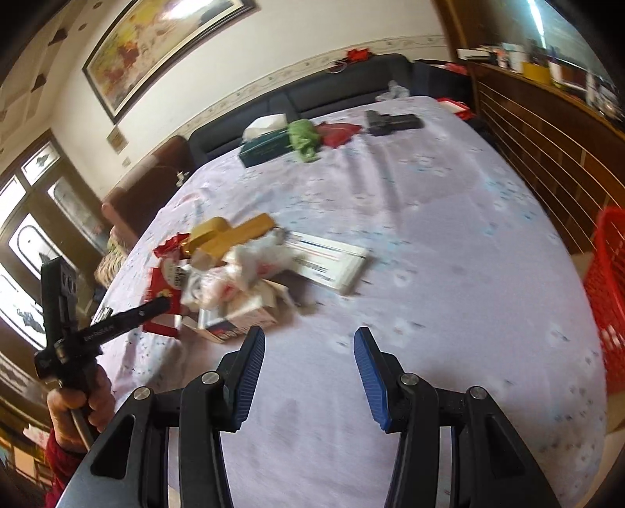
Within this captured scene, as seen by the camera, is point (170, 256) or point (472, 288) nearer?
point (472, 288)

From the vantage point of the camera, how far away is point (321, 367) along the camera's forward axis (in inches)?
7.34

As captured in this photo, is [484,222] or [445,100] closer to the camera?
[484,222]

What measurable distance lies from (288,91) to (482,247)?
161.1cm

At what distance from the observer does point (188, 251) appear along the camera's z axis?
292 millimetres

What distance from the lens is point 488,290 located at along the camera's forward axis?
0.16m

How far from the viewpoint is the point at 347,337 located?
0.20 metres

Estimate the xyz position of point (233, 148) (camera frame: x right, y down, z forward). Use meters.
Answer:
(-0.554, -0.896, 1.552)

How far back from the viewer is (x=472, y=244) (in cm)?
19.5

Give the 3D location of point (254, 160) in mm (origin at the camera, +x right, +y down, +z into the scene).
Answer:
(-132, -268, 538)

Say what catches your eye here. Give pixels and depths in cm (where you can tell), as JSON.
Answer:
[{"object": "red basket", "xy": [609, 305]}, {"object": "wooden cabinet", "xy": [547, 137]}, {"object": "white flat box", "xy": [328, 262], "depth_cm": 23.8}]

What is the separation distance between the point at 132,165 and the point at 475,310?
3.21 metres

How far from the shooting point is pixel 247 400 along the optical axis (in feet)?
0.26

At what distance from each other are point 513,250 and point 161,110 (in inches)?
101.08

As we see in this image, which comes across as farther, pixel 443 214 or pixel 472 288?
pixel 443 214

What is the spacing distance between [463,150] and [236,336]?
1.369 ft

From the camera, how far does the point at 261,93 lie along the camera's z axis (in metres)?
1.45

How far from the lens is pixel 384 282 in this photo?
0.702ft
